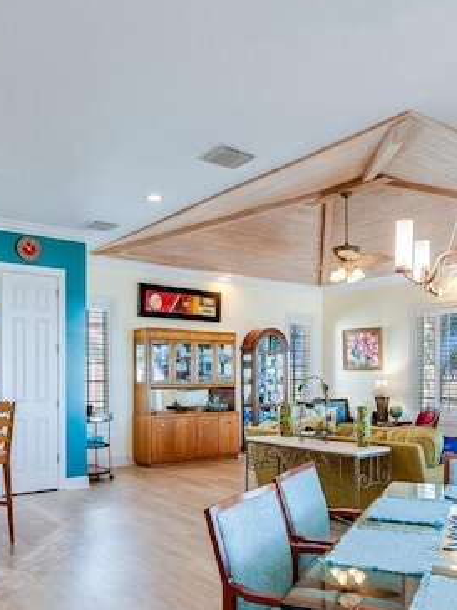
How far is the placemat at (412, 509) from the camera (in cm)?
219.7
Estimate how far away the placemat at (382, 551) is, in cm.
177.3
